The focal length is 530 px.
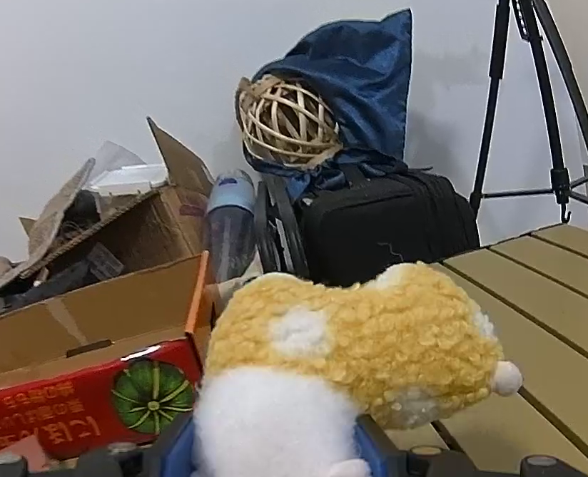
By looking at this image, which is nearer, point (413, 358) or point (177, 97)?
point (413, 358)

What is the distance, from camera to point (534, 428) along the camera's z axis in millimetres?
261

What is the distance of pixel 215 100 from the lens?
1084mm

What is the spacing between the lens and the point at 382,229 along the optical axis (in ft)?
2.45

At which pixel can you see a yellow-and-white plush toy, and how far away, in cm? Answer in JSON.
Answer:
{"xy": [345, 356], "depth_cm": 14.6}

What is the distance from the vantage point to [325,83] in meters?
0.91

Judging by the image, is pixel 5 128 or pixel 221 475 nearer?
pixel 221 475

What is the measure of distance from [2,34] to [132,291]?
806 mm

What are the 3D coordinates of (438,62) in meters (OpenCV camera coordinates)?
(0.331, -0.411, 1.145)

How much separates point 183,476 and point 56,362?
0.52 m

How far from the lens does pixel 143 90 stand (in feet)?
3.46

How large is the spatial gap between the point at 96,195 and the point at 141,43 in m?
0.46

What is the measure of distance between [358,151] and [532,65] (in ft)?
2.01

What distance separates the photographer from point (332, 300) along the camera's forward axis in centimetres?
16.2

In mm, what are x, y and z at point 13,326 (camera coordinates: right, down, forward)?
(-327, 96, 550)

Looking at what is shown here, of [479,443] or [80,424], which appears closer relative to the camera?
[479,443]

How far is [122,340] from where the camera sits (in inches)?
22.08

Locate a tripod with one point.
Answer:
(530, 71)

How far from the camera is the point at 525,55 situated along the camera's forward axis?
1173mm
